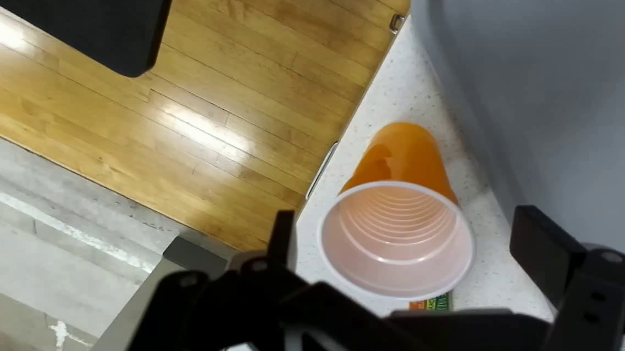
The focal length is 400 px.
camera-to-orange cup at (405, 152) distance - 26 centimetres
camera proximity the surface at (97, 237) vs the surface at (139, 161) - the surface at (139, 161)
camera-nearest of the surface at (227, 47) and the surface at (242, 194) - the surface at (227, 47)
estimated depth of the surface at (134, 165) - 157 centimetres
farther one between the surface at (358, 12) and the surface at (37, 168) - the surface at (37, 168)
